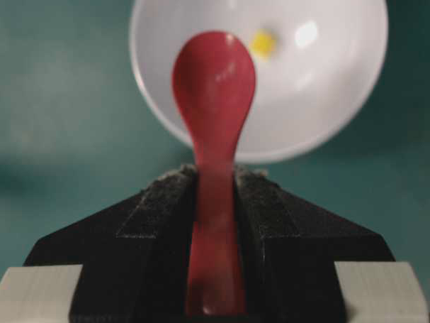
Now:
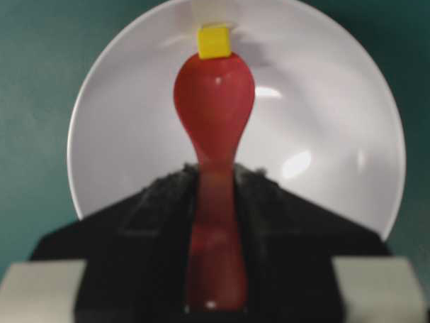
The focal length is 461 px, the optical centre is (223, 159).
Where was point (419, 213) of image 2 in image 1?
[405, 101]
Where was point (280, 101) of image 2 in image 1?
[295, 4]
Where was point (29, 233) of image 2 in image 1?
[86, 119]
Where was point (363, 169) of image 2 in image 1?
[357, 47]
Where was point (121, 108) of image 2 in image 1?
[171, 2]
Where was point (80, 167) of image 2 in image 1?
[138, 39]
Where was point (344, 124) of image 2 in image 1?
[345, 16]
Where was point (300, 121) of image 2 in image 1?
[311, 20]
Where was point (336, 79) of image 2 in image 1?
out of view
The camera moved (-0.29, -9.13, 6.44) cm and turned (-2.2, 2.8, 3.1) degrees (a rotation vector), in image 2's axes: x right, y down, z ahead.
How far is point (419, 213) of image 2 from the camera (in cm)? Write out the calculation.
In image 1: (405, 101)
Lens distortion: small
With the camera's turn undone = (405, 101) rotated by (2.2, -2.8, -3.1) degrees = (377, 75)
Parallax in y = 75 - 213 = -138 px
Pixels from centre = 75 - 159 = -84 px
Depth = (focal length * move down - pixels from centre * move ahead) / parallax = (461 * (-9.13) - (-84) * 6.44) / (-138) = (-4208.93 - (-540.96)) / (-138) = -3667.97 / (-138) = 26.6 cm
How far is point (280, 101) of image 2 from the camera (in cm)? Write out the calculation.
In image 1: (295, 4)
Lens distortion: small
With the camera's turn undone = (295, 4) rotated by (2.2, -2.8, -3.1) degrees = (264, -18)
Parallax in y = -18 - 101 = -119 px
Pixels from centre = -18 - 159 = -177 px
Depth = (focal length * move down - pixels from centre * move ahead) / parallax = (461 * (-9.13) - (-177) * 6.44) / (-119) = (-4208.93 - (-1139.88)) / (-119) = -3069.05 / (-119) = 25.8 cm
